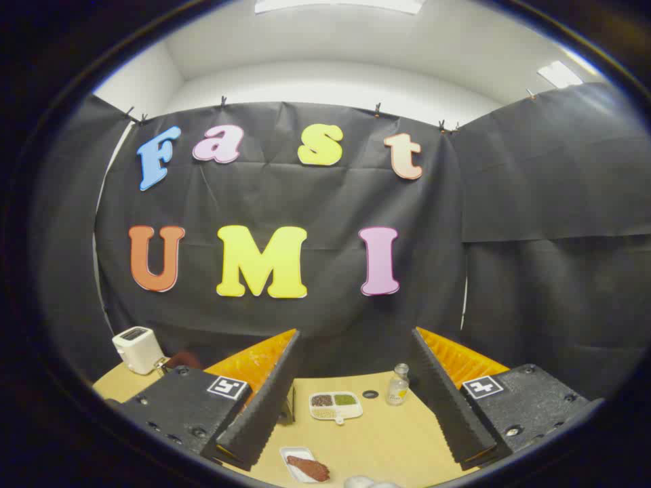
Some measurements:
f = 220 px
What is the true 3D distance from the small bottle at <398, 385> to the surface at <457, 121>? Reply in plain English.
Just about 1559 millimetres.
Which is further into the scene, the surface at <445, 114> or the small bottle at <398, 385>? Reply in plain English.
The surface at <445, 114> sits farther back.
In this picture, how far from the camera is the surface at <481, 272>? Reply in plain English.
It's about 762 millimetres away.
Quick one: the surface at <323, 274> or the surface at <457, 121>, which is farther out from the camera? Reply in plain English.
I think the surface at <457, 121>.
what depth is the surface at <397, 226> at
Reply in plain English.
856 millimetres or so.
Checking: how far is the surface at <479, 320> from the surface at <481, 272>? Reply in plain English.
It comes to 257 millimetres.
